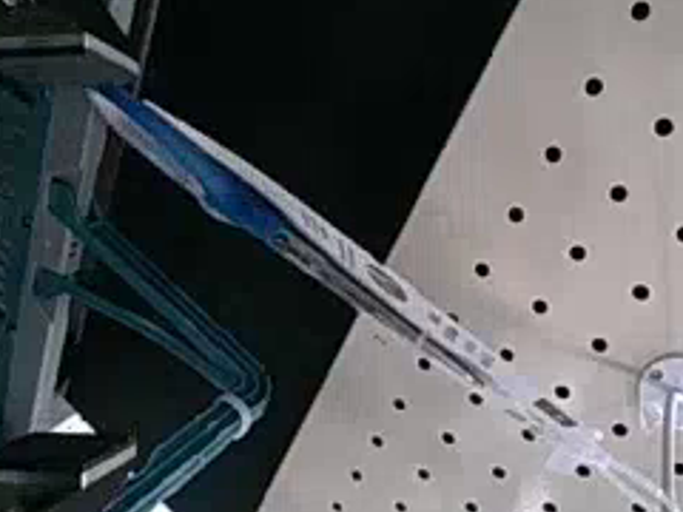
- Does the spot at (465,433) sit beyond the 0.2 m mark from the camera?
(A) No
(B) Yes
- B
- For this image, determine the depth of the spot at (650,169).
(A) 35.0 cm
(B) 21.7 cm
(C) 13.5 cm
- B
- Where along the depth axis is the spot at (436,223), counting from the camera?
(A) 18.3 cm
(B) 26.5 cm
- B
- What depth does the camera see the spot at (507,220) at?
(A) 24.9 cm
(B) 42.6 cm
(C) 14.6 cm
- A
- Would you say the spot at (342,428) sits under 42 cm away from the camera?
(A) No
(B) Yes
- B
